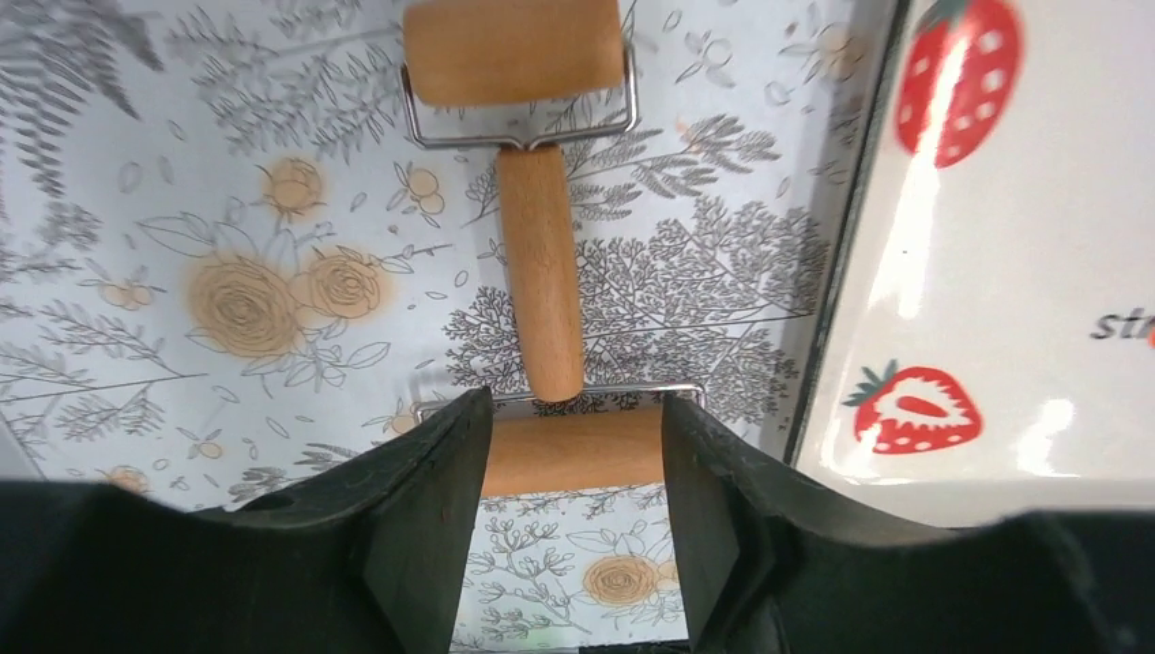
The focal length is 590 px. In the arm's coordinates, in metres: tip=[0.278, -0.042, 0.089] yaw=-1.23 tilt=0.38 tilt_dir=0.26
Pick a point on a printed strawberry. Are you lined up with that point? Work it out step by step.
Printed strawberry: pixel (964, 57)
Going straight down, the gripper lands at: (568, 309)
Offset right in the picture ≈ 0.125 m
Offset up in the picture ≈ 0.079 m
Picture right, in the arm's axes = (cos(yaw), sin(yaw)) = (cos(-1.23), sin(-1.23)) = (0.334, -0.942)
Picture up, in the arm's axes = (-sin(yaw), cos(yaw)) = (0.942, 0.334)
Move = offset right · picture right + offset up · picture up = 0.125 · (0.334, -0.942) + 0.079 · (0.942, 0.334) = (0.116, -0.091) m
Goal = tip + move = (0.278, -0.042) + (0.116, -0.091) = (0.394, -0.133) m
Length of the move = √(0.116² + (-0.091)²) = 0.147 m
Lined up (within 0.02 m)? 0.147 ≥ 0.02, so no
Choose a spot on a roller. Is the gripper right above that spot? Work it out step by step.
Roller: pixel (495, 51)
Going straight down, the gripper lands at: (568, 309)
Offset right in the picture ≈ -0.019 m
Offset up in the picture ≈ 0.080 m
Picture right, in the arm's axes = (cos(yaw), sin(yaw)) = (cos(-1.23), sin(-1.23)) = (0.334, -0.942)
Picture up, in the arm's axes = (-sin(yaw), cos(yaw)) = (0.942, 0.334)
Move = offset right · picture right + offset up · picture up = -0.019 · (0.334, -0.942) + 0.080 · (0.942, 0.334) = (0.069, 0.045) m
Goal = tip + move = (0.278, -0.042) + (0.069, 0.045) = (0.347, 0.003) m
Length of the move = √(0.069² + 0.045²) = 0.082 m
Lined up (within 0.02 m)? 0.082 ≥ 0.02, so no
